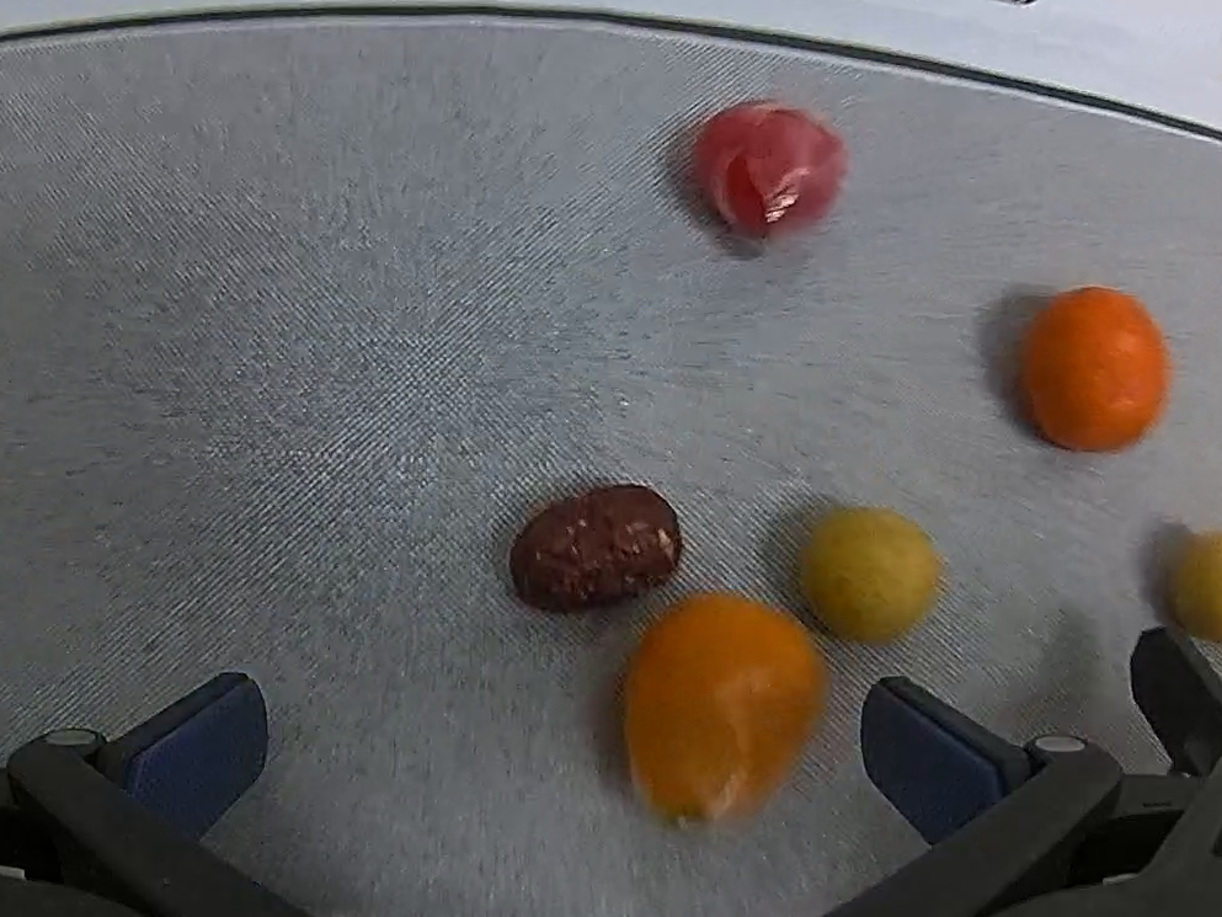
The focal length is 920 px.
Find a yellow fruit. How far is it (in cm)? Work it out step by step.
Position in the image: (868, 571)
Opposite edges: (870, 507), (870, 645)
Apparent span = 645 − 507 = 138 px
True span ≈ 2.6 cm
Depth = focal length × true span ÷ apparent span = 920 × 2.6 ÷ 138 = 17.3 cm
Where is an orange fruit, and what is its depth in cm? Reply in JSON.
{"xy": [721, 702], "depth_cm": 14.4}
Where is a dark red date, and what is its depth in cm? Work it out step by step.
Position in the image: (592, 545)
Opposite edges: (508, 570), (680, 527)
Apparent span = √((680 − 508)² + (570 − 527)²) = 177 px
True span ≈ 3.2 cm
Depth = focal length × true span ÷ apparent span = 920 × 3.2 ÷ 177 = 16.6 cm
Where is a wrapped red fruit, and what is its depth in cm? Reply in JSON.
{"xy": [768, 165], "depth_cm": 17.8}
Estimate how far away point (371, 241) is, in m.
0.189
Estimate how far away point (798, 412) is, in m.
0.186
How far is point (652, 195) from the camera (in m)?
0.198
